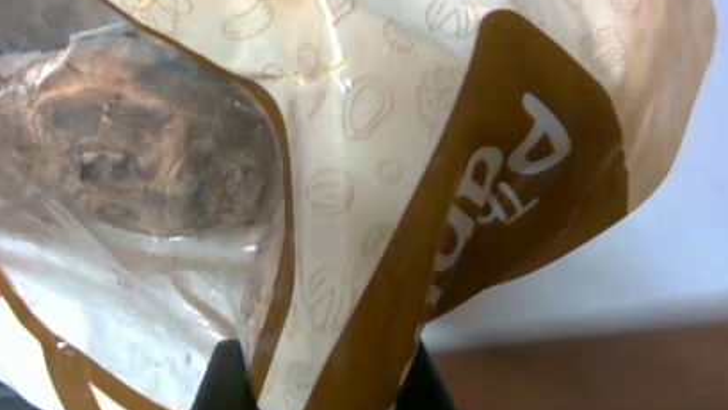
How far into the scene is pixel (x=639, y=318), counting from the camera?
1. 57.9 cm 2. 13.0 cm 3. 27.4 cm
1. 57.9 cm
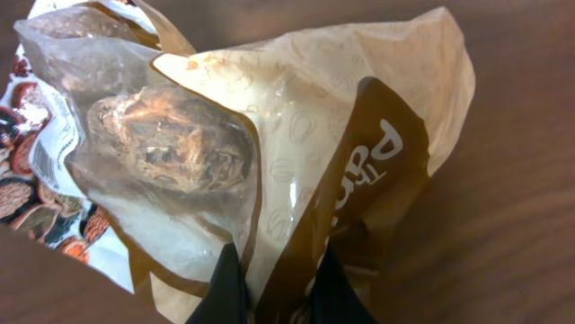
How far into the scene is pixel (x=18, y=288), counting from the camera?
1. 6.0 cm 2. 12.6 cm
2. 12.6 cm
